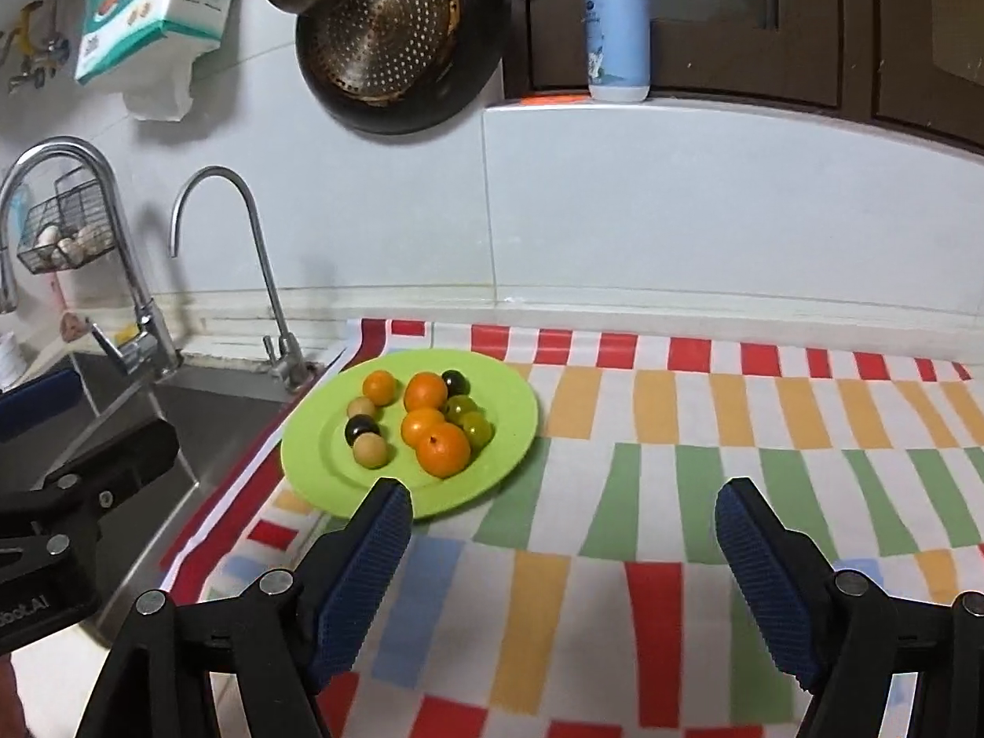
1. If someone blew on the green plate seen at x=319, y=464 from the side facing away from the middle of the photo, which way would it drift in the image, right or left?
right
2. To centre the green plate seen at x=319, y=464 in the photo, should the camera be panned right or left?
left
